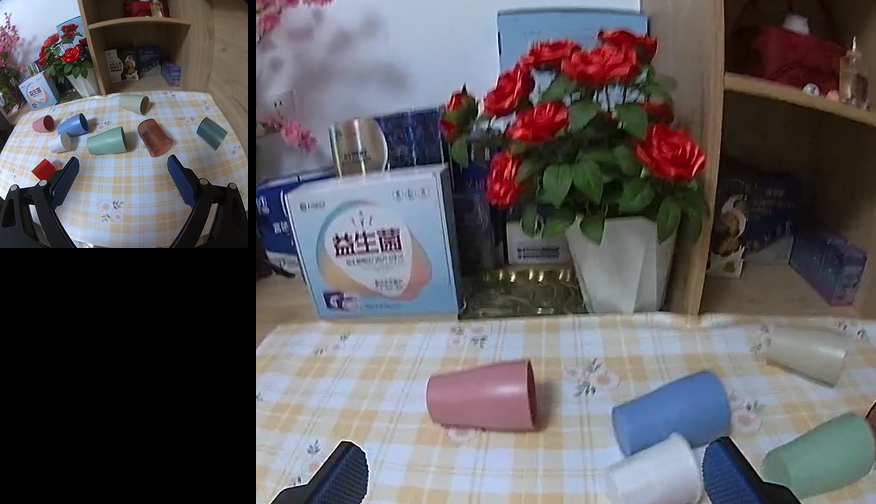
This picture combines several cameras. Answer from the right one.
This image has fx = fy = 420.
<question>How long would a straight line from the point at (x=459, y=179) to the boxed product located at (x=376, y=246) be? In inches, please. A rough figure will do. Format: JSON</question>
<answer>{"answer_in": 8}</answer>
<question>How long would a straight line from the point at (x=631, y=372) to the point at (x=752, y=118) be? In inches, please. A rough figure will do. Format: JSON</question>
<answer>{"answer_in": 25}</answer>
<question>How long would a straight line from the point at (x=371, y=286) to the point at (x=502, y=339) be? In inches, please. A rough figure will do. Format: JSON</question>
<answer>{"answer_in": 10}</answer>
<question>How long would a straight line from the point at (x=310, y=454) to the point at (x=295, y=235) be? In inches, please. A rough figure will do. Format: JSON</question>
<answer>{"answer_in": 15}</answer>
